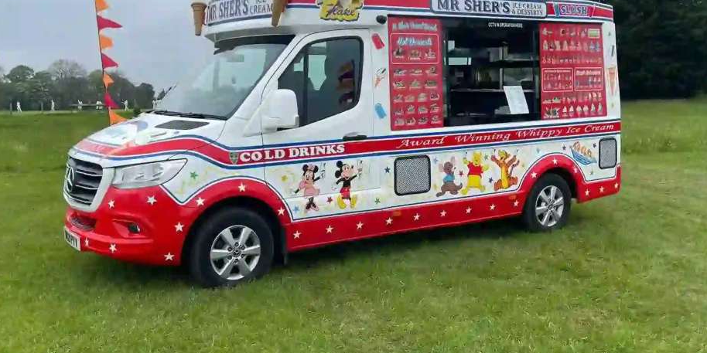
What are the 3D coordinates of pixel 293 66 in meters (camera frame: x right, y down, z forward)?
(-0.54, -0.99, 6.55)

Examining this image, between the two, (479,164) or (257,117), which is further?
(479,164)

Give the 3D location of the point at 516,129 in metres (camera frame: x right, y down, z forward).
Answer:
(1.77, -0.52, 8.07)

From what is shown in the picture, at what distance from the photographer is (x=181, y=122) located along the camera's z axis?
6.36 meters

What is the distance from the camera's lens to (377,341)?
515cm

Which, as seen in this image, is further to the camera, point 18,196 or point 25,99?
point 25,99

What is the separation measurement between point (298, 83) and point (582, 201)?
414 cm

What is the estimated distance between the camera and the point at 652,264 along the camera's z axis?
716cm

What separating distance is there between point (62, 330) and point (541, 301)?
3.70 m

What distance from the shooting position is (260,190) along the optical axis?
633cm

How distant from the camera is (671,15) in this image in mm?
46061

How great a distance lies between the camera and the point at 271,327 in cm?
532

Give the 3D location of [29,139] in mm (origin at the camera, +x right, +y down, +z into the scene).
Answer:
(-9379, -1073, 20827)

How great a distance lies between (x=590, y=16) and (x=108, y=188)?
19.5 ft

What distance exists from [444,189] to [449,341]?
2681 millimetres

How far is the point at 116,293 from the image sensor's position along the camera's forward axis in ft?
20.0

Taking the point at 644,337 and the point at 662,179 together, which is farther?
the point at 662,179

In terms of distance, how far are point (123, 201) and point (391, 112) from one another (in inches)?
107

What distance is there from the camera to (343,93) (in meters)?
6.86

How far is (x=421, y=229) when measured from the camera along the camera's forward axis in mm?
7758

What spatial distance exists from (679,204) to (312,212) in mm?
6212

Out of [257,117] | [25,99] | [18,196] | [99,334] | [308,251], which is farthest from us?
[25,99]

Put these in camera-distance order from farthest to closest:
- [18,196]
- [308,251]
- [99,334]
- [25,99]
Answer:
[25,99], [18,196], [308,251], [99,334]
